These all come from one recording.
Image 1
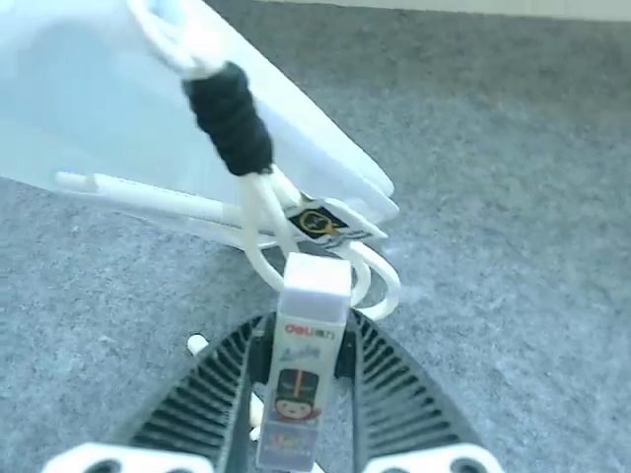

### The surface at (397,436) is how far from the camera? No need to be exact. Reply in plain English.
Around 83mm.

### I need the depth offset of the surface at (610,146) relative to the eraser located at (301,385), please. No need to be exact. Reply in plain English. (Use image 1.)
181mm, approximately.

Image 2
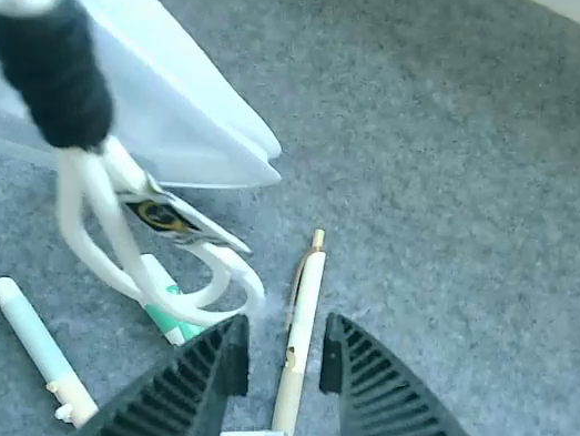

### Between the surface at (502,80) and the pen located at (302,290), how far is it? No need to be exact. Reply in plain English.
Approximately 203mm.

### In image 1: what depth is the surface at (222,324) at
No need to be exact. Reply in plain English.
I'd estimate 289mm.

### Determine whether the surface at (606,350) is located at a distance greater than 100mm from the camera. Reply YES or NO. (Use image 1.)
YES

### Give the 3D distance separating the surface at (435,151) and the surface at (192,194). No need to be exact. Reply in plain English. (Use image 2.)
They're about 151mm apart.

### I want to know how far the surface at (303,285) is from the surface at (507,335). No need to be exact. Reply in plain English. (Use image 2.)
My estimate is 113mm.

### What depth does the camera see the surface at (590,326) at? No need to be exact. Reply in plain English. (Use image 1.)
That's 239mm.

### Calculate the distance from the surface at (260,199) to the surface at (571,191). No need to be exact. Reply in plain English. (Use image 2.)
190mm

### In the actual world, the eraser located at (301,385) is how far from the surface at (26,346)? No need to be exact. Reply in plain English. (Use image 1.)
The distance is about 287mm.

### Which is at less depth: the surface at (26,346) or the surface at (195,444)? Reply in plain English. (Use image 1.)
Closer: the surface at (195,444)

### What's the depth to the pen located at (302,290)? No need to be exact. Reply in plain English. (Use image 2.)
Looks like 260mm.

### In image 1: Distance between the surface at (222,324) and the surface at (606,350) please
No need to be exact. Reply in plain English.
Best guess: 221mm.

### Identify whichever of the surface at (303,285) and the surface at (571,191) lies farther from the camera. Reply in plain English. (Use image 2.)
That's the surface at (571,191).

